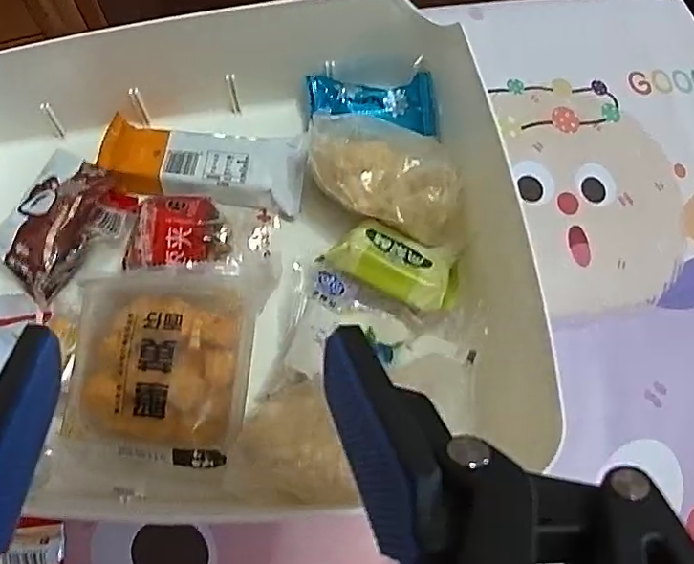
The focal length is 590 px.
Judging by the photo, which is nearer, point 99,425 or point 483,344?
point 99,425

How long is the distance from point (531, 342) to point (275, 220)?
0.148 m

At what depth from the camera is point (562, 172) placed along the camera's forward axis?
1.118ft

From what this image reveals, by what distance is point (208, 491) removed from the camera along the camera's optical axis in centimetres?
24.1

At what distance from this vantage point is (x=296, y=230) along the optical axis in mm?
318

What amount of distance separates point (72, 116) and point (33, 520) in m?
0.243

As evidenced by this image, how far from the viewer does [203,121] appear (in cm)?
34.0

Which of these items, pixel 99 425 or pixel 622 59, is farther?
pixel 622 59

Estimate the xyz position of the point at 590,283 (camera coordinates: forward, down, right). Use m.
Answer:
(0.320, 0.006, 0.142)

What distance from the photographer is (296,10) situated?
0.277 m

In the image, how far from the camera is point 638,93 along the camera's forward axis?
362 millimetres

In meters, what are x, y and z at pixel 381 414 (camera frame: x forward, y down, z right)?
(0.097, 0.022, 0.007)

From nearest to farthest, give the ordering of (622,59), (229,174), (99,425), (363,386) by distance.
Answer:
1. (363,386)
2. (99,425)
3. (229,174)
4. (622,59)

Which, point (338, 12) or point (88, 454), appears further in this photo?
point (338, 12)

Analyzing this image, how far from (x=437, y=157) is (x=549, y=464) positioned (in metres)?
0.158

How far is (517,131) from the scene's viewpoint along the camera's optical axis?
35.0 centimetres

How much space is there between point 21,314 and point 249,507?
0.167 metres

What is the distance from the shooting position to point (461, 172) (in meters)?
0.298

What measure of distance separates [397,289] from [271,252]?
0.226 ft

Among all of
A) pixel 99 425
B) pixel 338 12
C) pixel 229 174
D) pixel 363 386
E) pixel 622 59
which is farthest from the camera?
pixel 622 59

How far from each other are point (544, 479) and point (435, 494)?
0.066ft

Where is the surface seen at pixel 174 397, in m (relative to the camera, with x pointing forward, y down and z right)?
(0.248, 0.052, -0.074)

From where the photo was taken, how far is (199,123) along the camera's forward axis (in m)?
0.339
